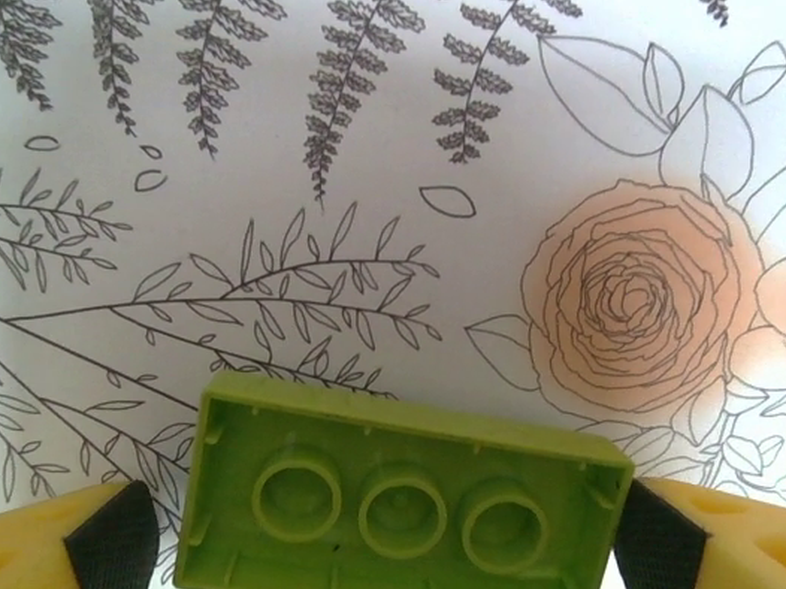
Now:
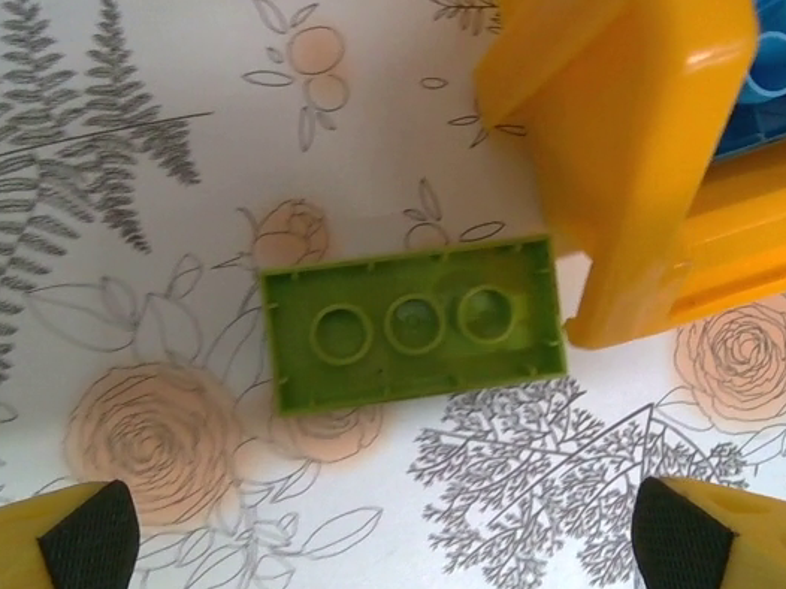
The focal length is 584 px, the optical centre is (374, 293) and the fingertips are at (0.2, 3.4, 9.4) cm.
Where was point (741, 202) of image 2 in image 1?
out of view
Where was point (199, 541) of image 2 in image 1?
[652, 443]
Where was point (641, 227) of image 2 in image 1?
out of view
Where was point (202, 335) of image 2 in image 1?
[755, 165]
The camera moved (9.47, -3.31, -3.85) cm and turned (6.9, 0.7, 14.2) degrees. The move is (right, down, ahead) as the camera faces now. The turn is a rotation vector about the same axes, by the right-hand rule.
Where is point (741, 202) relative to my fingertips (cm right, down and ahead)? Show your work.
Match in image 1: out of view, so can't triangulate
Depth ≈ 9.9 cm
Right of the camera = (x − centre x) × depth / focal length = (741 − 374) × 9.9 / 584 = 6.2 cm
Down from the camera = (y − centre y) × depth / focal length = (202 − 293) × 9.9 / 584 = -1.5 cm
From the fingertips = (right, down, depth) − fingertips = (6.2, -1.5, 9.9) − (0.2, 3.4, 9.4) = (6.0, -4.9, 0.5) cm
Is that point where the fingertips would close? no
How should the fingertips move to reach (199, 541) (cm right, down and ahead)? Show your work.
Match in image 1: (652, 443)
Lens distortion: small
With the camera's turn undone = (652, 443) rotated by (-6.9, -0.7, -14.2) degrees = (690, 444)
Shift in x = 690 − 199 = 491 px
Pixels from centre = 690 − 374 = 316 px
Depth = (focal length × move right − pixels from centre × move ahead) / shift = (584 × 9.47 − 316 × (-3.85)) / 491 = (5530.48 − (-1216.6)) / 491 = 6747.08 / 491 = 13.7 cm
Right of the camera = (x − centre x) × depth / focal length = (199 − 374) × 13.7 / 584 = -4.1 cm
Down from the camera = (y − centre y) × depth / focal length = (541 − 293) × 13.7 / 584 = 5.8 cm
From the fingertips = (right, down, depth) − fingertips = (-4.1, 5.8, 13.7) − (0.2, 3.4, 9.4) = (-4.3, 2.4, 4.3) cm
Is that point where the fingertips would close? no
